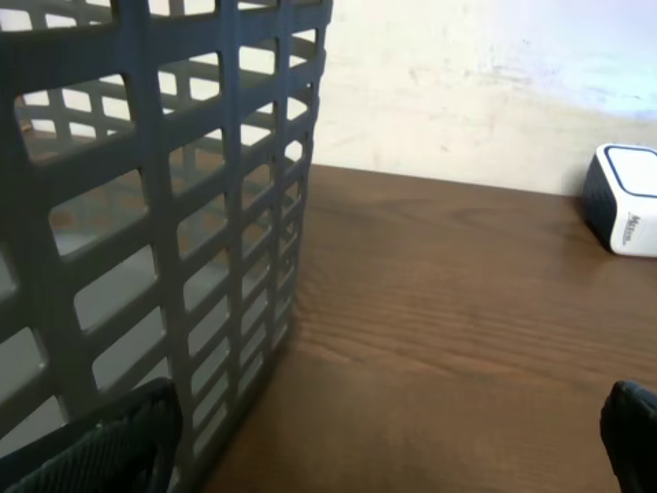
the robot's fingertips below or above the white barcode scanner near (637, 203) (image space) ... Below.
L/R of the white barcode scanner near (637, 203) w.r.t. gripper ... Right.
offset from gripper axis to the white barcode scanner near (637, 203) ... Right 26 centimetres, then down 9 centimetres.
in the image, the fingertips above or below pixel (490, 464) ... Above.
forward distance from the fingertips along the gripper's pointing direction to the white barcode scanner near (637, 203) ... 36 centimetres.
